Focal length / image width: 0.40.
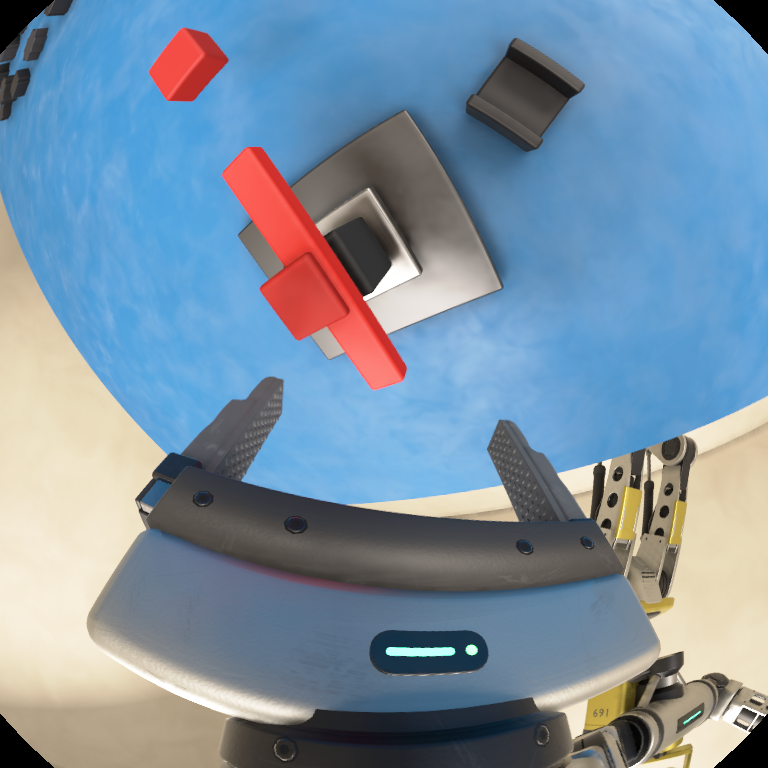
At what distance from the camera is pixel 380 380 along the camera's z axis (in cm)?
13.8

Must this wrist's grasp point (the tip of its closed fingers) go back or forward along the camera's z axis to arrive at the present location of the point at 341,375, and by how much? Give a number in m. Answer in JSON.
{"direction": "forward", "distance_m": 0.109}

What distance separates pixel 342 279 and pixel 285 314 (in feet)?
0.10

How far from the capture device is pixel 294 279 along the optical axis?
0.11m

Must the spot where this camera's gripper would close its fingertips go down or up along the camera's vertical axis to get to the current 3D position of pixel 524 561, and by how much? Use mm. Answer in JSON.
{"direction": "down", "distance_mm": 22}

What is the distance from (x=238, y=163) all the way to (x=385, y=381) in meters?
0.11

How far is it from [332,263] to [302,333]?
0.108 feet

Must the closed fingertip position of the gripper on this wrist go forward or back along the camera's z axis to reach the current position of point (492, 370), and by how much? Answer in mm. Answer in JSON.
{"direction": "forward", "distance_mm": 71}

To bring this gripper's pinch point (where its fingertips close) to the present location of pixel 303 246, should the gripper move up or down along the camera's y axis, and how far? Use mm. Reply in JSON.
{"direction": "up", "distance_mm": 69}

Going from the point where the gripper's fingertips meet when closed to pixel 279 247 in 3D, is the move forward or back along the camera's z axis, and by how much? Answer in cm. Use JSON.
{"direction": "back", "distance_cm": 4.5}

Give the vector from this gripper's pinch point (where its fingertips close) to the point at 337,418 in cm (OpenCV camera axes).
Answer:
(-5.0, 1.7, 14.7)

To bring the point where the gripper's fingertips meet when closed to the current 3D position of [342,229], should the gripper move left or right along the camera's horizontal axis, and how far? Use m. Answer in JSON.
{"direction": "left", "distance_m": 0.023}

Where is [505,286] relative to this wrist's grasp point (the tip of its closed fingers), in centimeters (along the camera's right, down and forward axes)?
(7.5, -8.0, 2.8)

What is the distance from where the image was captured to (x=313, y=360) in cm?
25.8

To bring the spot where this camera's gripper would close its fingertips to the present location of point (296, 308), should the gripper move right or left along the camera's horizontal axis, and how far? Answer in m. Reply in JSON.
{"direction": "left", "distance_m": 0.039}

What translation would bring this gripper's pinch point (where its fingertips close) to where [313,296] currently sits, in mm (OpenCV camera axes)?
(-31, -51, -38)

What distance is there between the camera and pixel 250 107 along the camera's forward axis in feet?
0.43

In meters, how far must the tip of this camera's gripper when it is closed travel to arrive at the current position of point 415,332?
0.09

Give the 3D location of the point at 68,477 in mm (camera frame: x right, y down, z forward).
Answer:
(-1543, 457, 863)

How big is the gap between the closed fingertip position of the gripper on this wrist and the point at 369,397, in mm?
119
